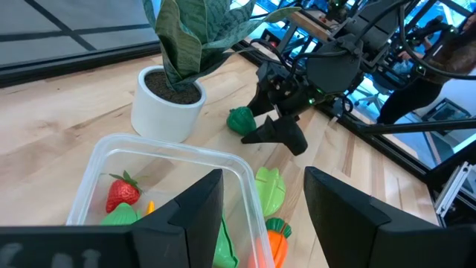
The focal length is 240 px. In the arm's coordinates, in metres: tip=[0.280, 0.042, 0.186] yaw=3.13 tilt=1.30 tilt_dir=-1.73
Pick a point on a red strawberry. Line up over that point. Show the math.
Red strawberry: pixel (124, 190)
Going straight down, the gripper lands: below the image
Gap right in the image ≈ -0.063 m
Gap up in the image ≈ 0.083 m
Image right, in the arm's axes = (cos(yaw), sin(yaw)) = (cos(3.13), sin(3.13)) = (-1.000, 0.012)
Image up, in the arm's axes = (-sin(yaw), cos(yaw)) = (-0.012, -1.000)
Move = gap right × image right + gap up × image up = -0.063 × (-1.000, 0.012) + 0.083 × (-0.012, -1.000) = (0.062, -0.084) m
Goal = tip + move = (0.280, 0.042) + (0.062, -0.084) = (0.342, -0.042) m
Length of the move = √(0.062² + (-0.084)²) = 0.104 m
Lined up already (within 0.02 m)? 0.104 ≥ 0.02, so no
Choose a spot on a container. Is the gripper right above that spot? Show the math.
Container: pixel (174, 164)
Going straight down, the gripper lands: below the image
Gap right in the image ≈ -0.025 m
Gap up in the image ≈ 0.124 m
Image right, in the arm's axes = (cos(yaw), sin(yaw)) = (cos(3.13), sin(3.13)) = (-1.000, 0.012)
Image up, in the arm's axes = (-sin(yaw), cos(yaw)) = (-0.012, -1.000)
Move = gap right × image right + gap up × image up = -0.025 × (-1.000, 0.012) + 0.124 × (-0.012, -1.000) = (0.024, -0.124) m
Goal = tip + move = (0.280, 0.042) + (0.024, -0.124) = (0.304, -0.082) m
Length of the move = √(0.024² + (-0.124)²) = 0.126 m
Lined up (within 0.02 m)? 0.126 ≥ 0.02, so no
